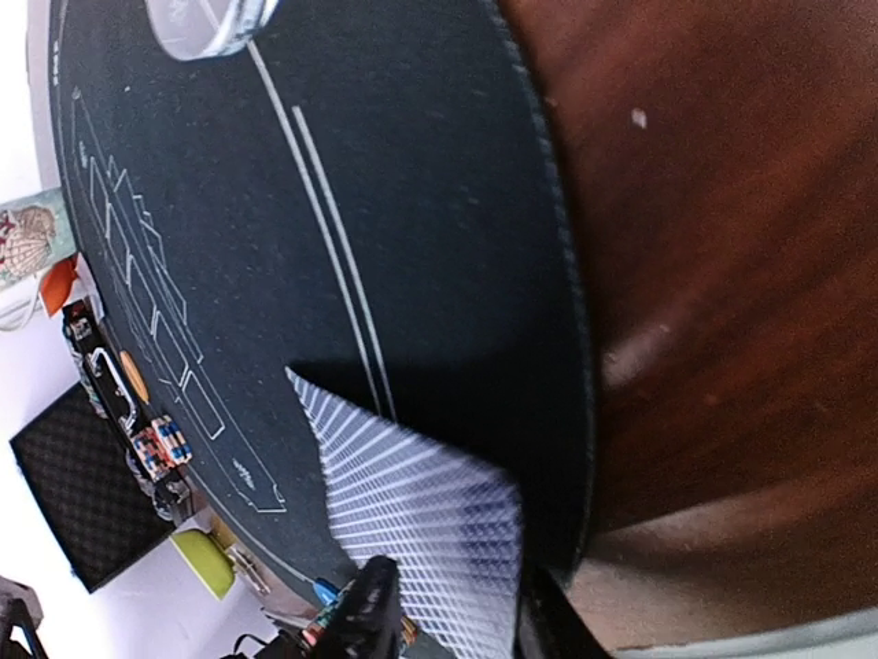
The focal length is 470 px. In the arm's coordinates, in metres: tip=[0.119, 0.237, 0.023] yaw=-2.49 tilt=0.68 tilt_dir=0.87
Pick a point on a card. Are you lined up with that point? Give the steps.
Card: at (412, 515)
Where the gripper would land if lowered straight down: (459, 568)
Gap right in the image ~ -0.018 m
Gap up in the image ~ 0.001 m
Image right, in the arm's axes = (cos(yaw), sin(yaw)) = (cos(-2.49), sin(-2.49)) = (-0.795, -0.606)
Image up, in the arm's axes = (-sin(yaw), cos(yaw)) = (0.606, -0.795)
Move = gap right * image right + gap up * image up = -0.018 * (-0.795, -0.606) + 0.001 * (0.606, -0.795) = (0.015, 0.010) m
Goal = tip + move = (0.119, 0.237) + (0.015, 0.010) = (0.134, 0.247) m
Length of the move = sqrt(0.015**2 + 0.010**2) = 0.018 m
Lined up (within 0.02 m)? 0.018 < 0.02, so yes
